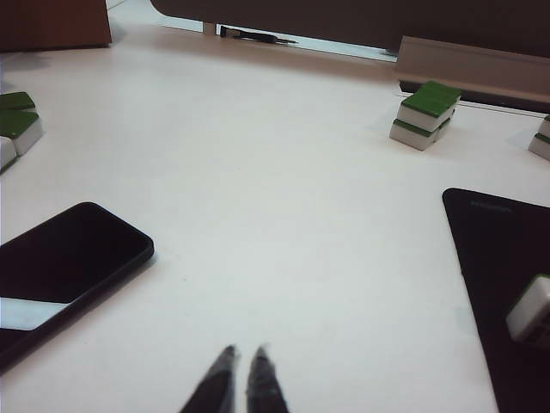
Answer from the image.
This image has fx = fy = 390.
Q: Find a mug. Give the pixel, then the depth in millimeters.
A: Mug not found
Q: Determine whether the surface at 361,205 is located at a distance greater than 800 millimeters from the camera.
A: No
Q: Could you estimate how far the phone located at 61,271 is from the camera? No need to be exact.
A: 237 millimeters
